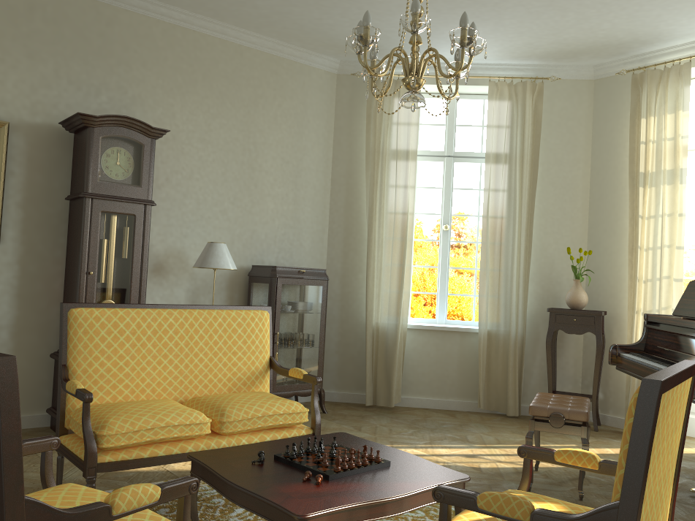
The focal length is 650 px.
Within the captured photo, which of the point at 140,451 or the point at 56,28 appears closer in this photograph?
the point at 140,451

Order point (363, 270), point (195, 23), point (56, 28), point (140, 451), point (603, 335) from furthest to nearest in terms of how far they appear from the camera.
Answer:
point (363, 270), point (603, 335), point (195, 23), point (56, 28), point (140, 451)

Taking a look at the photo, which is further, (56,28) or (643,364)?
(56,28)

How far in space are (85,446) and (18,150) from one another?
2963mm

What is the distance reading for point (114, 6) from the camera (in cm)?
549

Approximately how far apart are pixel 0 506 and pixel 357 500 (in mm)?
1265

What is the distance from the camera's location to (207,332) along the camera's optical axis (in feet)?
13.0

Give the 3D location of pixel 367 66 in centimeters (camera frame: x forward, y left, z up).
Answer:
(292, -9, 87)

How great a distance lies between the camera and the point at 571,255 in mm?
6630

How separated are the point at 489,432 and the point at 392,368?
1.19 m

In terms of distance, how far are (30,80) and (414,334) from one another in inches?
165

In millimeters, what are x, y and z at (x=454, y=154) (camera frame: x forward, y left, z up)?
(7094, -1179, 1162)

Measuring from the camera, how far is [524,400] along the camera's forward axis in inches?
261

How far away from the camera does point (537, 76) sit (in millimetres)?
6712

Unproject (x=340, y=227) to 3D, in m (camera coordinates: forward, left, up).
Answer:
(6.90, 0.08, 0.35)

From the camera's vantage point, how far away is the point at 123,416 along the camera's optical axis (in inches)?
125

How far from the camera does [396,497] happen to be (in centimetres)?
242

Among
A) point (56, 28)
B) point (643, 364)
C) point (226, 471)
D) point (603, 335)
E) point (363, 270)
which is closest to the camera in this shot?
point (226, 471)

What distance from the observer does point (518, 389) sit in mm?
6514

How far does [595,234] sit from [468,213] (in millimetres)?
1331

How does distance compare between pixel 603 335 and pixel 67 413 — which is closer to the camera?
pixel 67 413

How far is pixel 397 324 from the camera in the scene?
21.4 ft

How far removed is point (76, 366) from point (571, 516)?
8.87ft
